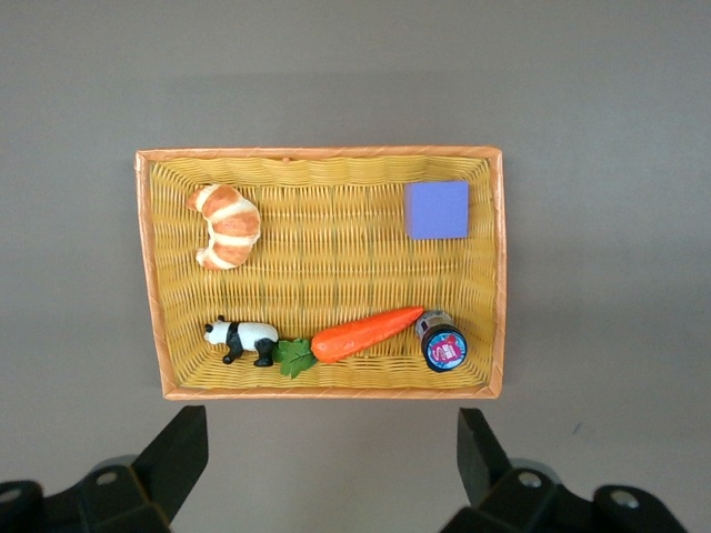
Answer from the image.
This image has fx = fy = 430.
1. How long would the basket be if I held it up to a ruler? Measure in centimetres. A rough figure will do. Return JSON.
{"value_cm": 39}
2. check: width of the basket < 42 centimeters? Return JSON.
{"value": true}
3. How far off is the basket from whoever took this picture? Measure in centimetres. A rough figure will do. Return JSON.
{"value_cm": 53}
